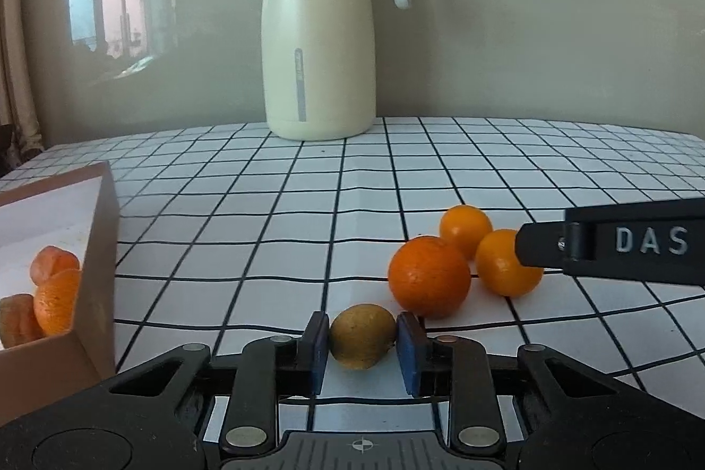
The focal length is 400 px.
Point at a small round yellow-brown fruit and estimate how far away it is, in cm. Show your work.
Position in the image: (361, 335)
Endpoints: (336, 360), (386, 310)
Apparent size = √((386 − 336)² + (360 − 310)²) = 71 px
Actual size ≈ 2.6 cm
Depth = focal length × actual size / apparent size = 400 × 2.6 / 71 = 14.6 cm
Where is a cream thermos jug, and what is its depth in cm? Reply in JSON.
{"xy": [317, 33], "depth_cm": 37.6}
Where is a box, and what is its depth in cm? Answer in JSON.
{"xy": [58, 213], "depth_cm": 25.2}
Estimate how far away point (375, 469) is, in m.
0.05
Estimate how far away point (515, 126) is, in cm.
48.3
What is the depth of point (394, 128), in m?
0.47
